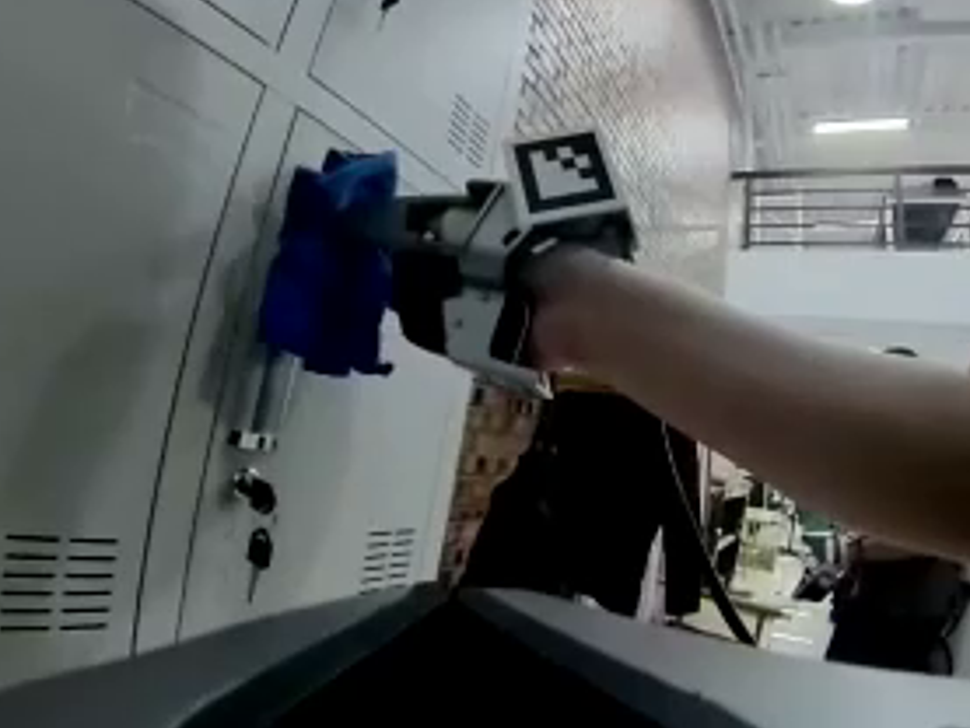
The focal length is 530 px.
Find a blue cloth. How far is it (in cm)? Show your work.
Pixel: (327, 288)
Opposite edges: (273, 261), (392, 265)
Size in pixels = sqrt((392 - 273)**2 + (265 - 261)**2) = 119 px
True size ~ 8.0 cm
Depth = focal length * true size / size in pixels = 530 * 8.0 / 119 = 35.6 cm
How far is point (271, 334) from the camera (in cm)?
33.5
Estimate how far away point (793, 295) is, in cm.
429.3
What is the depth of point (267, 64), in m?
0.35
